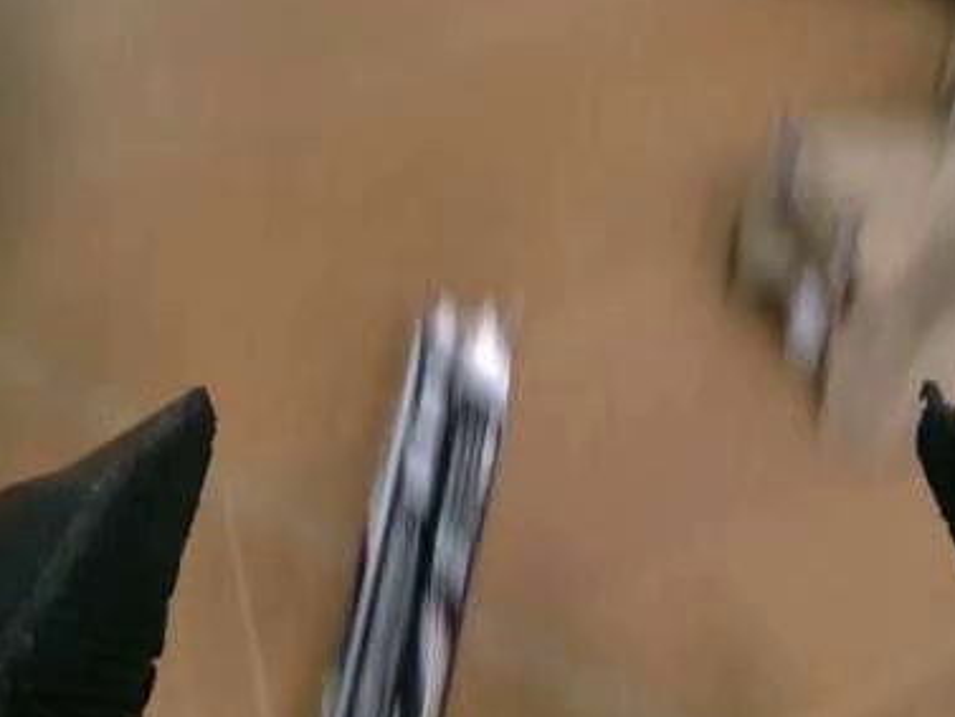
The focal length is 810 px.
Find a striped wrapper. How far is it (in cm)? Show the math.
Location: (409, 657)
Edges: (346, 621), (458, 647)
Apparent span = √((458 - 346)² + (647 - 621)²) = 115 px
Real span ≈ 3.7 cm
Distance = focal length × real span / apparent span = 810 × 3.7 / 115 = 26.1 cm
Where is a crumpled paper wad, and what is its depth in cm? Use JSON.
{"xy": [915, 224], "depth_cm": 30.6}
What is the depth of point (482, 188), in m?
0.36
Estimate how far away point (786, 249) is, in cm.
32.5
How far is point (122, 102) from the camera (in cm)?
37.6
